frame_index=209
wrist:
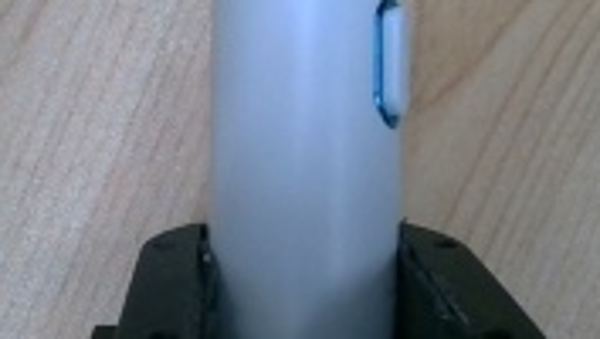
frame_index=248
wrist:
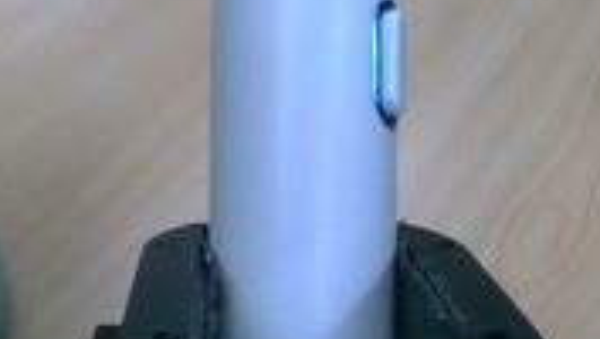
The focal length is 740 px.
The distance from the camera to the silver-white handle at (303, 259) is 8.9 centimeters.
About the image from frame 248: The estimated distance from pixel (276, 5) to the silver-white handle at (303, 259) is 3.1 centimeters.
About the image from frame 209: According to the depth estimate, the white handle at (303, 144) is 8.5 centimeters from the camera.
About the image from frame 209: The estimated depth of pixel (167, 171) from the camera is 11.0 centimeters.
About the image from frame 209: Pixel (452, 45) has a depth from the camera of 11.5 centimeters.
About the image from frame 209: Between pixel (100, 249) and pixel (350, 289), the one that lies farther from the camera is pixel (100, 249).
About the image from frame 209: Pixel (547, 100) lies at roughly 11.7 centimeters from the camera.
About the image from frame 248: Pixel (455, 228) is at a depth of 24.7 centimeters.
